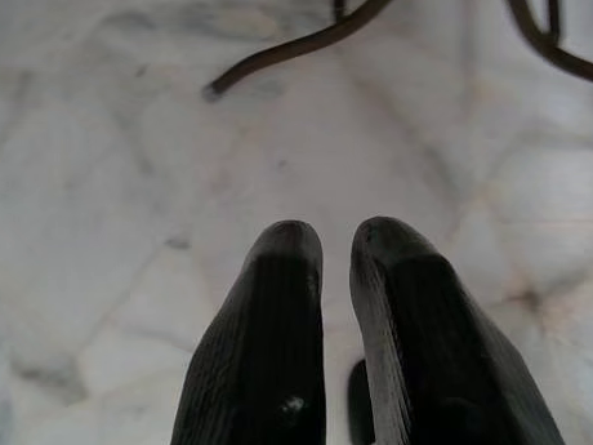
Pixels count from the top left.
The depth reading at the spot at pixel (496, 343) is 6.5 centimeters.
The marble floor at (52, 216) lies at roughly 80.8 centimeters from the camera.
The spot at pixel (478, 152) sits 72.7 centimeters from the camera.
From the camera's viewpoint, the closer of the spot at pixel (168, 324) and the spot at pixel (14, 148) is the spot at pixel (168, 324).
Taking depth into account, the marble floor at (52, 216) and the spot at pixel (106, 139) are 14.2 centimeters apart.
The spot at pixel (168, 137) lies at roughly 80.6 centimeters from the camera.
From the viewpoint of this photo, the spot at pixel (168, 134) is 80.7 centimeters away.
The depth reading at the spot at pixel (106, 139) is 81.8 centimeters.
